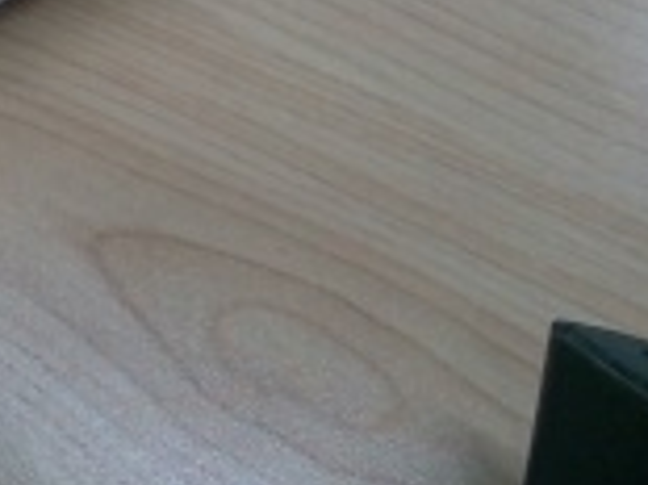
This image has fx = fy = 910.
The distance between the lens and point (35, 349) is 11cm.
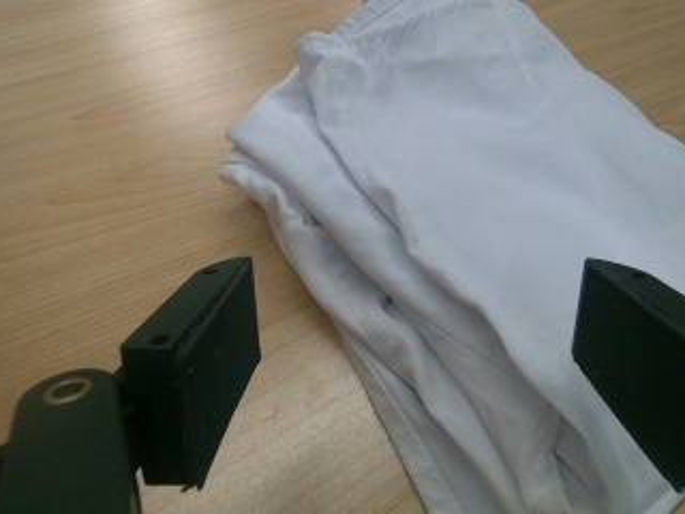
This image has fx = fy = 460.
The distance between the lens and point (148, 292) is 18cm.
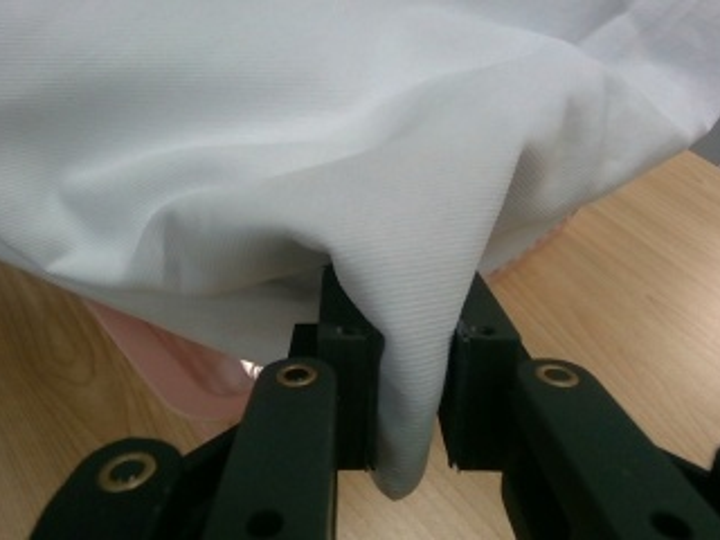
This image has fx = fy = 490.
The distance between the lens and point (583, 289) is 31cm.
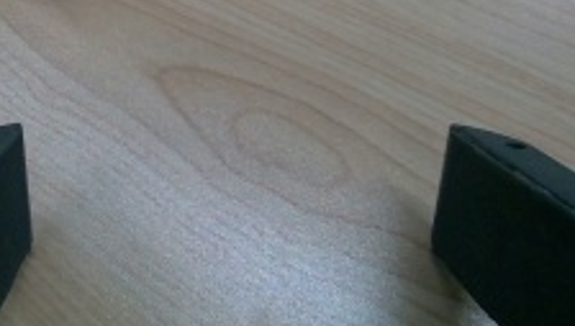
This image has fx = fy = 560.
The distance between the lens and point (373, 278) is 11cm.
